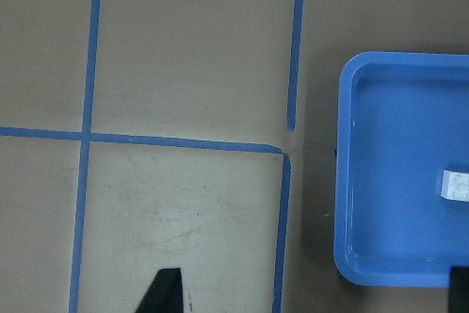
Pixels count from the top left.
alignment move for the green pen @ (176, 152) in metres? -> Green pen not visible.
